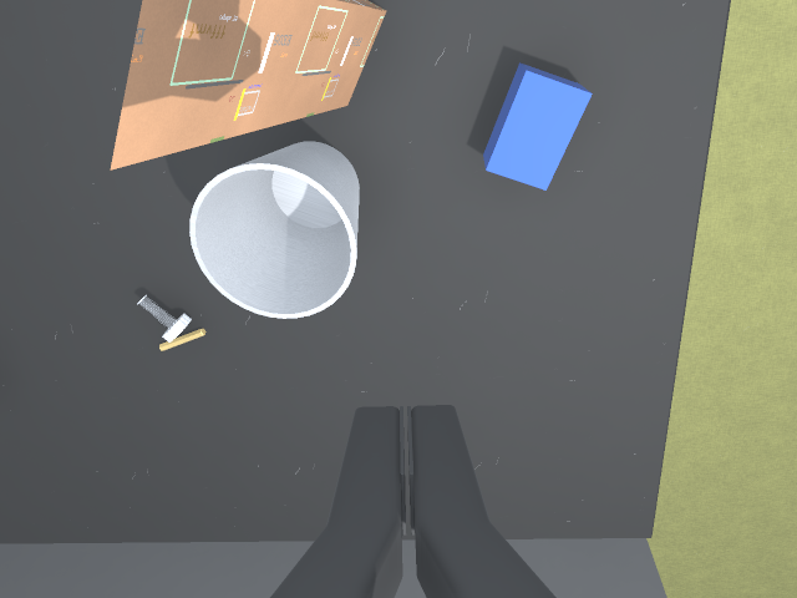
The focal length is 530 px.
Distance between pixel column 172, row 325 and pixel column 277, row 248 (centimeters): 13
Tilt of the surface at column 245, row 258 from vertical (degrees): 8
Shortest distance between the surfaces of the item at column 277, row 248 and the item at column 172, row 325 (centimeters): 11
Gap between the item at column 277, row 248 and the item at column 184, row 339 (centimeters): 12
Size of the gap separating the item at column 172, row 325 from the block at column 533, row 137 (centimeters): 25
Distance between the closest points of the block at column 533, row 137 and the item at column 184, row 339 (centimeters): 25
